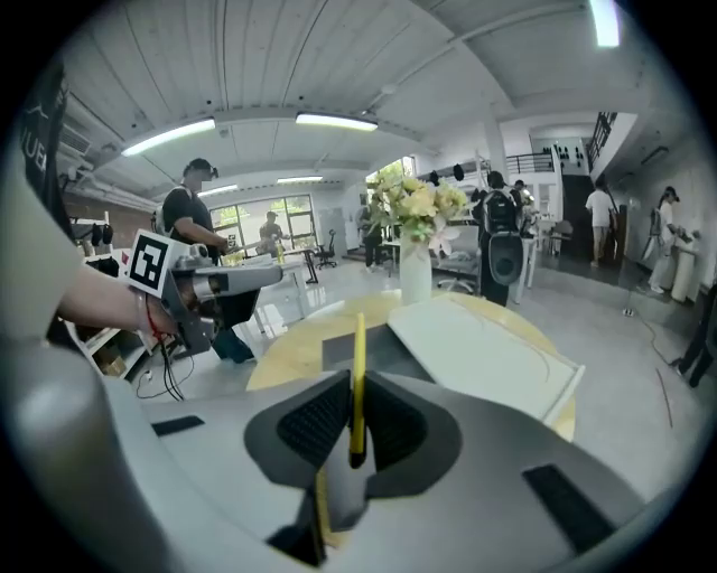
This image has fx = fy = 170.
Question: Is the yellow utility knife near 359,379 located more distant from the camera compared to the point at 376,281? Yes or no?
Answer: No.

